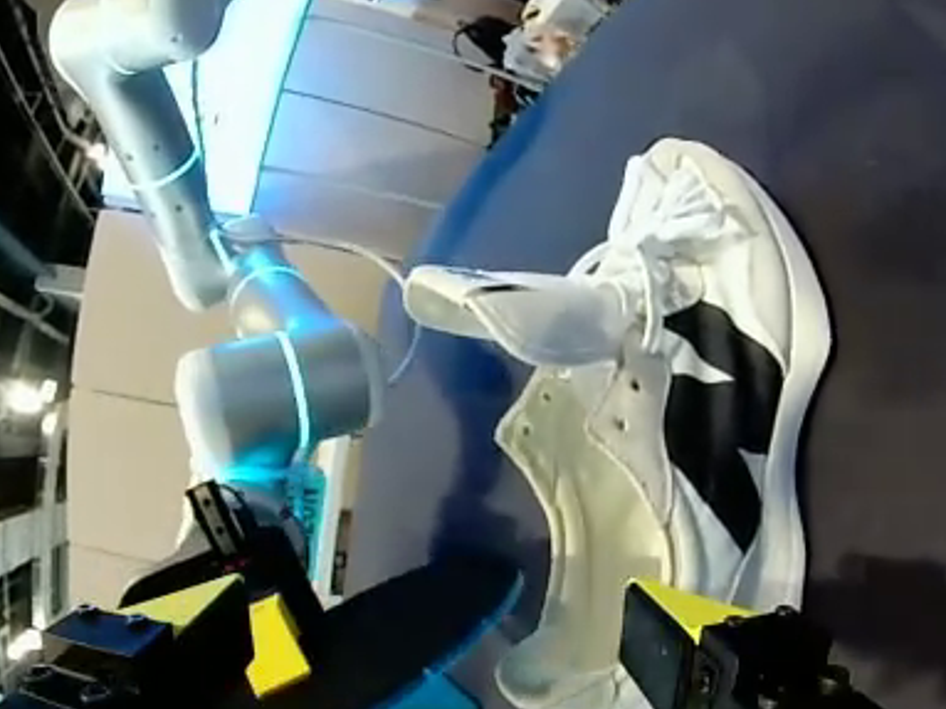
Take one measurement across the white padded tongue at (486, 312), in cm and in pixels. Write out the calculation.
Physical size ≈ 8.4 cm
Edge pixels: (406, 303), (624, 330)
Size in the image = sqrt((624 - 406)^2 + (330 - 303)^2) = 220 px
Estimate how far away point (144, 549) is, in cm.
210.9
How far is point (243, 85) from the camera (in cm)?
163.6
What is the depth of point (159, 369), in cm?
206.7
